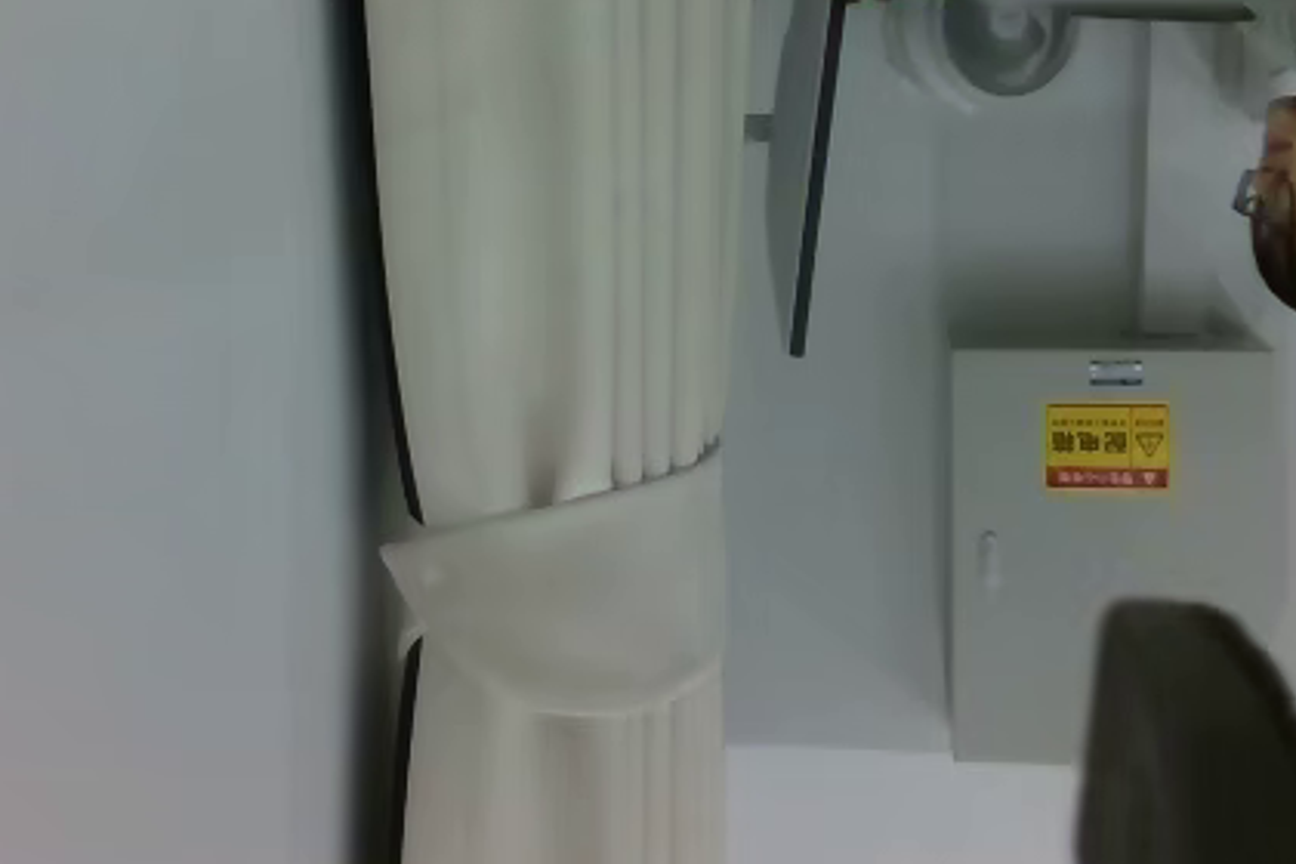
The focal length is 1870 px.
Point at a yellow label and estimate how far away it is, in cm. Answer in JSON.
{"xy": [1103, 445], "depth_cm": 354.2}
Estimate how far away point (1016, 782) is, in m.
3.678
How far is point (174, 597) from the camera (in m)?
0.677
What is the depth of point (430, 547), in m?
0.902
